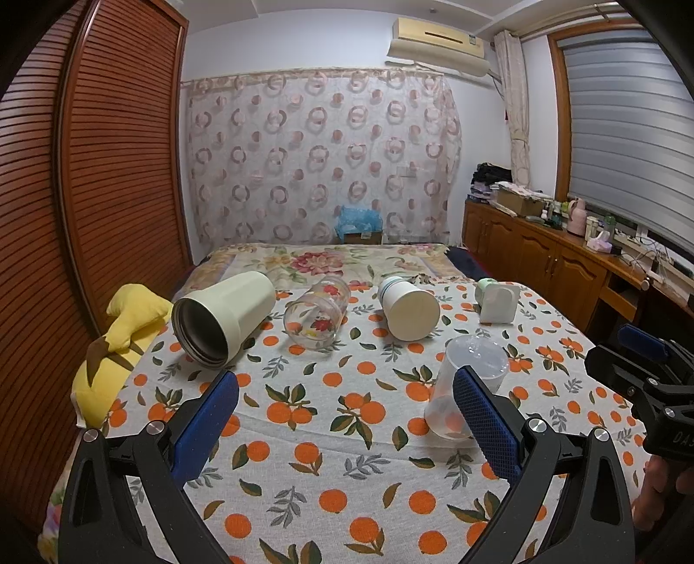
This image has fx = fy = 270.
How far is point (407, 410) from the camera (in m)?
0.238
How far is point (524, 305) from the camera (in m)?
0.415
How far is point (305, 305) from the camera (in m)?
0.304
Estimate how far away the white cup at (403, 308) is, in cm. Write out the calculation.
Physical size ≈ 6.9 cm
Endpoints: (384, 315), (436, 298)
Size in the image = sqrt((436 - 384)^2 + (315 - 298)^2) = 55 px
Distance = focal length * physical size / size in the image = 270 * 6.9 / 55 = 33.9 cm
